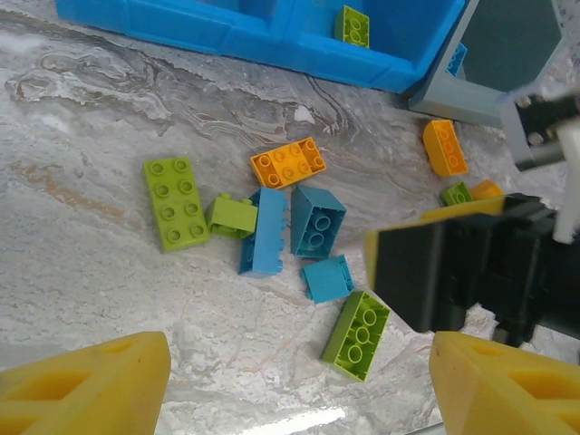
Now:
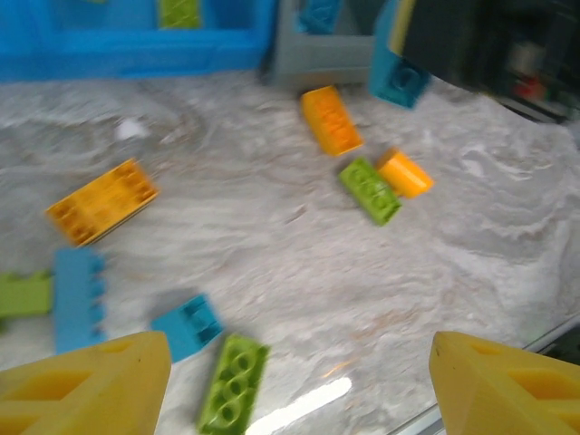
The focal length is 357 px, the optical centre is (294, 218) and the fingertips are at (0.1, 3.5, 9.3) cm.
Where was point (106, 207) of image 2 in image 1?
[292, 168]
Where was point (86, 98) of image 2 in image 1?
[276, 83]
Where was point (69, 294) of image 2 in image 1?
[268, 223]
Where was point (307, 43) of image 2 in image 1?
[450, 82]
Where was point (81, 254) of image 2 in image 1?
[278, 195]
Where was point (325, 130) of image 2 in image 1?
[442, 153]
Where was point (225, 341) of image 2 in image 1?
[356, 297]
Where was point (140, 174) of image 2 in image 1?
[316, 151]
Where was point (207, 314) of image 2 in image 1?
[346, 272]
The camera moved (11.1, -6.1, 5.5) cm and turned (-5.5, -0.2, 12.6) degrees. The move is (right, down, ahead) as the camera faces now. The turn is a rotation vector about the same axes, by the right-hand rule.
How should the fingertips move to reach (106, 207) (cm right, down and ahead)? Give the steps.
Same point in image 1: (292, 168)
Lens distortion: small
With the camera's turn undone = (292, 168) rotated by (5.5, 0.2, -12.6) degrees = (278, 134)
Parallax in x = 278 - 106 = 172 px
Pixels from centre = 278 - 294 = -16 px
Depth = (focal length * move right - pixels from centre * move ahead) / parallax = (357 * 11.1 - (-16) * 5.5) / 172 = (3962.7 - (-88)) / 172 = 4050.7 / 172 = 23.6 cm
Right of the camera = (x - centre x) * depth / focal length = (106 - 294) * 23.6 / 357 = -12.4 cm
Down from the camera = (y - centre y) * depth / focal length = (207 - 218) * 23.6 / 357 = -0.7 cm
From the fingertips = (right, down, depth) - fingertips = (-12.4, -0.7, 23.6) - (0.1, 3.5, 9.3) = (-12.5, -4.2, 14.3) cm
Would the fingertips close on that exact spot? no
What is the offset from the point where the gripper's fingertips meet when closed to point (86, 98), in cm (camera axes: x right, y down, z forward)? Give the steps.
Same point in image 1: (276, 83)
Lens distortion: small
With the camera's turn undone = (276, 83) rotated by (5.5, 0.2, -12.6) degrees = (242, 50)
Parallax in x = 242 - 86 = 156 px
Pixels from centre = 242 - 294 = -52 px
Depth = (focal length * move right - pixels from centre * move ahead) / parallax = (357 * 11.1 - (-52) * 5.5) / 156 = (3962.7 - (-286)) / 156 = 4248.7 / 156 = 27.2 cm
Right of the camera ≈ -16.1 cm
Down from the camera ≈ -9.3 cm
From the fingertips = (right, down, depth) - fingertips = (-16.1, -9.3, 27.2) - (0.1, 3.5, 9.3) = (-16.2, -12.8, 17.9) cm
Would the fingertips close on that exact spot? no
